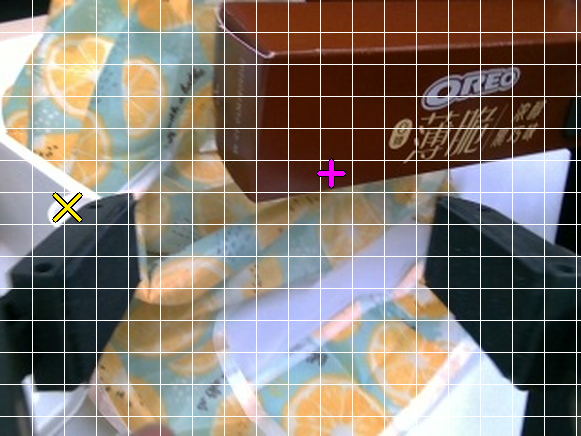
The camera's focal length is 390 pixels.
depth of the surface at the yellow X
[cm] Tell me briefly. 12.9 centimeters from the camera.
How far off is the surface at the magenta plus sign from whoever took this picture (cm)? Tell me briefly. Its depth is about 14.5 centimeters.
